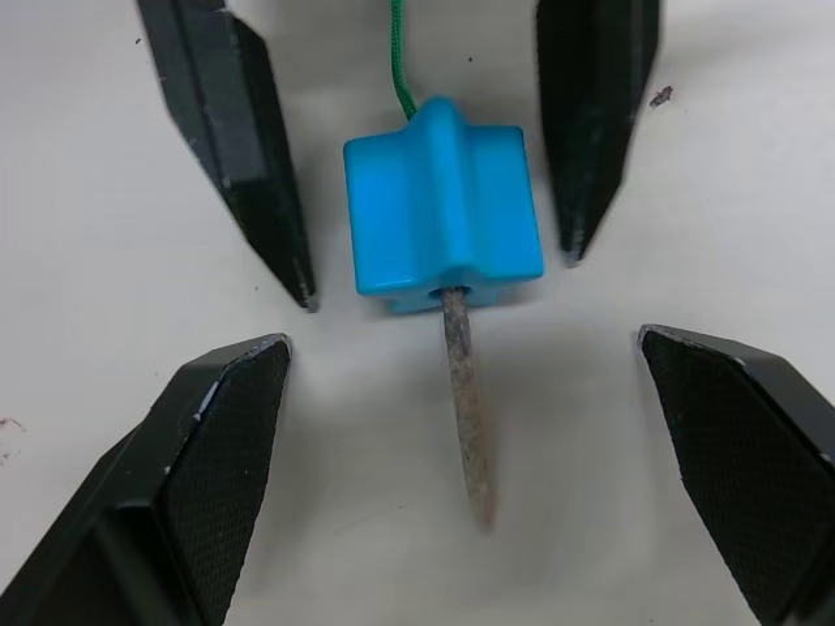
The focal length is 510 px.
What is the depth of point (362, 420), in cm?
10.1
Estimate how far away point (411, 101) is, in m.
0.105
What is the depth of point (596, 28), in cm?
7.9
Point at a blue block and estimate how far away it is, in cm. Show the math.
Position in the image: (439, 188)
Edge pixels: (432, 100), (450, 285)
Span in pixels = √((450 - 432)² + (285 - 100)²) = 186 px
Real span ≈ 3.3 cm
Depth = focal length × real span / span in pixels = 510 × 3.3 / 186 = 9.0 cm
